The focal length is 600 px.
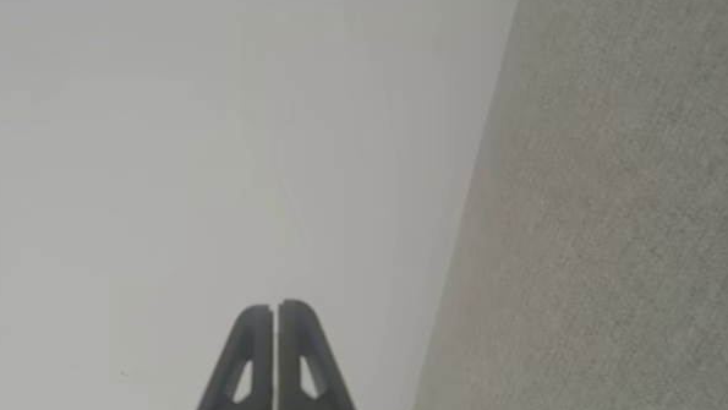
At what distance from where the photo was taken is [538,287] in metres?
0.310

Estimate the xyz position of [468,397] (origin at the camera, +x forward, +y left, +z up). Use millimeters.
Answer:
(403, -65, -123)

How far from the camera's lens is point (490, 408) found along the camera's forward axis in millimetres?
365

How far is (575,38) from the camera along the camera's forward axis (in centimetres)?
29.2

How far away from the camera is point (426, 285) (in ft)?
2.371

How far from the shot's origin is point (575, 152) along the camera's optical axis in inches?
11.12

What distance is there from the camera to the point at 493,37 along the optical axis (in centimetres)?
60.0

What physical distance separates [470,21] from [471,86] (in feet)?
0.208

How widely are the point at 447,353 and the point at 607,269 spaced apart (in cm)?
22.0

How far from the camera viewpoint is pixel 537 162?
0.320 meters

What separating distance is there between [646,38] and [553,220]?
3.59 inches

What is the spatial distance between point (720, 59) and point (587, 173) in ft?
0.256

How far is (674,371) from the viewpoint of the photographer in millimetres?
214

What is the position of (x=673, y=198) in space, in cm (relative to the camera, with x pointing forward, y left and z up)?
(21.9, -10.1, 0.2)

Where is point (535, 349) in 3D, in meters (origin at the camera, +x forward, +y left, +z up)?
(0.308, -0.081, -0.070)

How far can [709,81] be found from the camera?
0.679 feet
